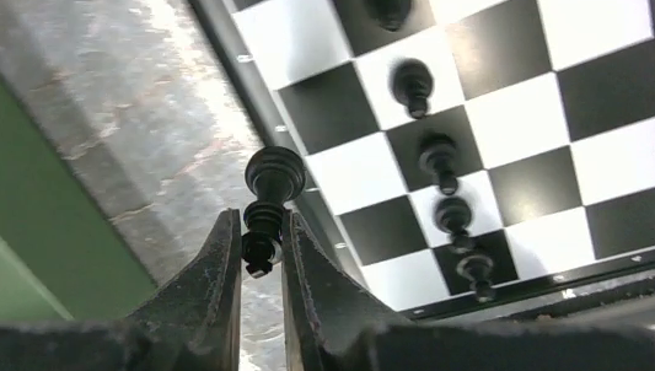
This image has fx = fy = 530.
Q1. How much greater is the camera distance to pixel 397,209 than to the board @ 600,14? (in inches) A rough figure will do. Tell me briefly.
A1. by 2 inches

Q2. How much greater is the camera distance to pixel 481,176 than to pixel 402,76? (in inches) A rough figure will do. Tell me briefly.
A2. by 1 inch

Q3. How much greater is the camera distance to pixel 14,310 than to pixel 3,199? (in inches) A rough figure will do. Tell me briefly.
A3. by 4 inches

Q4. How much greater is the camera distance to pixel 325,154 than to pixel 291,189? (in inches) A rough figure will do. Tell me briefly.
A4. by 2 inches

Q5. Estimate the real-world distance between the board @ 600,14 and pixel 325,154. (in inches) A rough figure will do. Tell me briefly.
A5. 4 inches or so.

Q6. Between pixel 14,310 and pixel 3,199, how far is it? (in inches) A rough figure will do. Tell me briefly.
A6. Approximately 5 inches.

